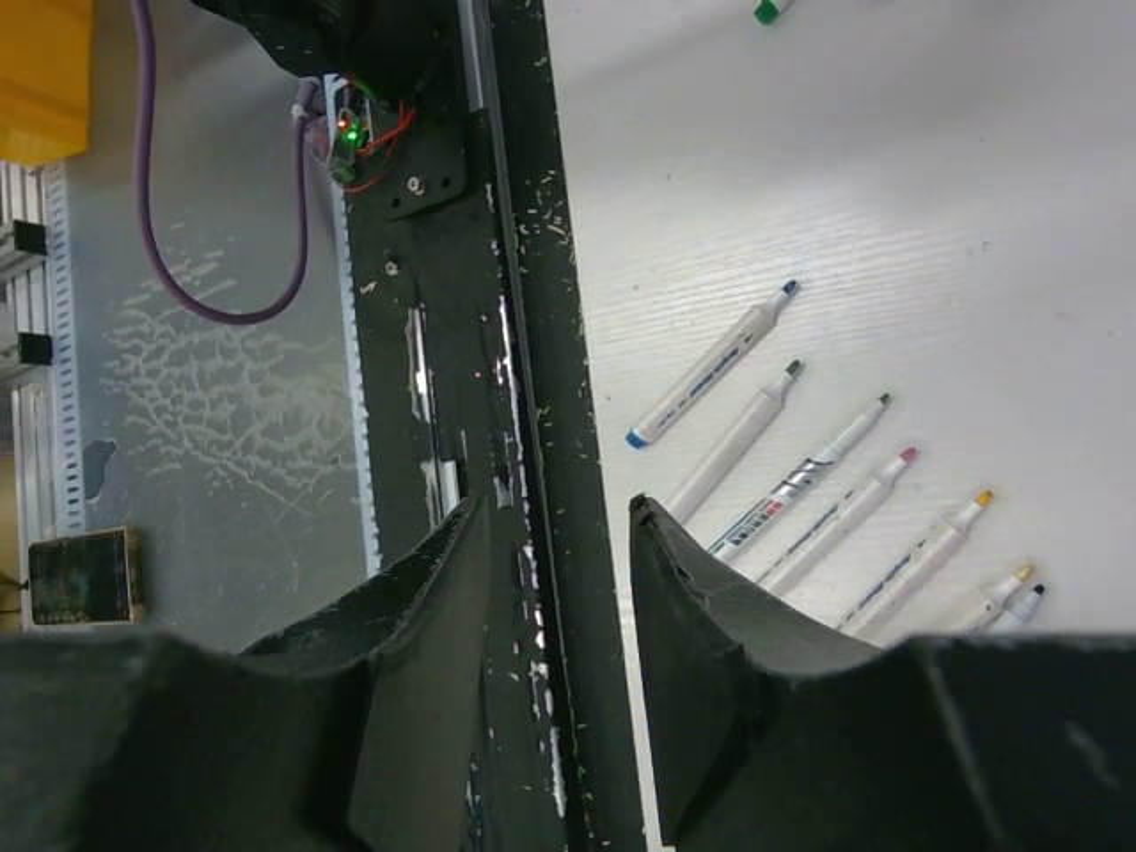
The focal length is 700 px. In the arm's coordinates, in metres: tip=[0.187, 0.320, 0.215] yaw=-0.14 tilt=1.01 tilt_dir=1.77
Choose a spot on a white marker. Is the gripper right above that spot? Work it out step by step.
White marker: pixel (758, 320)
Where the gripper would land: (762, 479)
Offset right in the image ≈ 0.001 m
Offset up in the image ≈ 0.075 m
Image right, in the arm's axes = (cos(yaw), sin(yaw)) = (cos(-0.14), sin(-0.14)) = (0.990, -0.140)
Image up, in the arm's axes = (-sin(yaw), cos(yaw)) = (0.140, 0.990)
Move = offset right · image right + offset up · image up = 0.001 · (0.990, -0.140) + 0.075 · (0.140, 0.990) = (0.011, 0.074) m
Goal = tip + move = (0.187, 0.320) + (0.011, 0.074) = (0.198, 0.394) m
Length of the move = √(0.011² + 0.074²) = 0.075 m
Lined up (within 0.02 m)? 0.075 ≥ 0.02, so no
